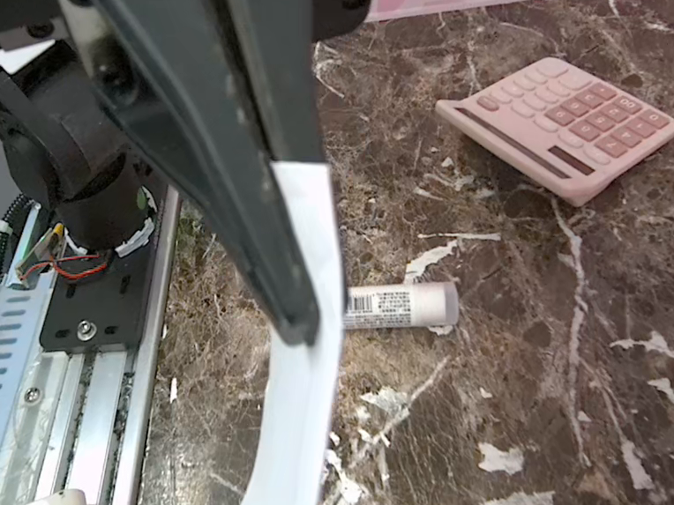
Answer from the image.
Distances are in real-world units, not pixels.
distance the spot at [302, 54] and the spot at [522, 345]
32.4 cm
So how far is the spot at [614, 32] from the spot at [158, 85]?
56.0 cm
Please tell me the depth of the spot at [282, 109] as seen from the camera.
8.3 cm
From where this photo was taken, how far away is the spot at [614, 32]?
54.4 cm
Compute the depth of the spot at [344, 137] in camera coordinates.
49.4 cm
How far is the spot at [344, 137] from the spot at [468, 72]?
12.8 cm
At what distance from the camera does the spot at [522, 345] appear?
37.6 cm
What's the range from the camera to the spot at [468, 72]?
53.0 cm
